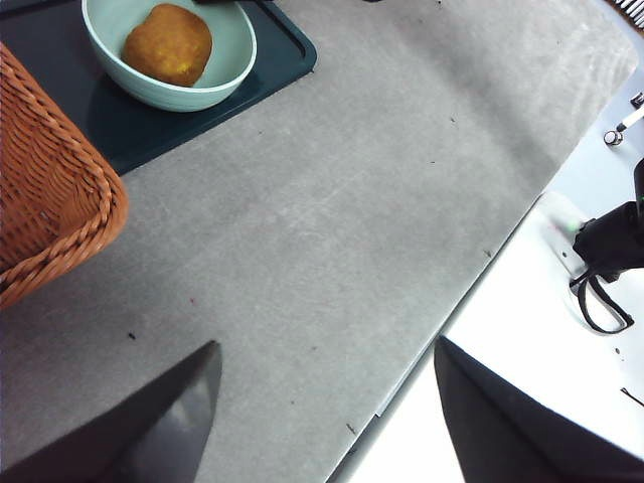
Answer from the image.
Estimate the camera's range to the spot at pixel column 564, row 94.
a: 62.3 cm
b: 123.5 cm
a: 62.3 cm
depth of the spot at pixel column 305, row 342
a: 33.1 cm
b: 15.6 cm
a: 33.1 cm
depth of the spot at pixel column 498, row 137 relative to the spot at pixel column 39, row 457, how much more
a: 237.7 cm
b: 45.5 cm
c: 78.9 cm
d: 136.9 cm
b: 45.5 cm
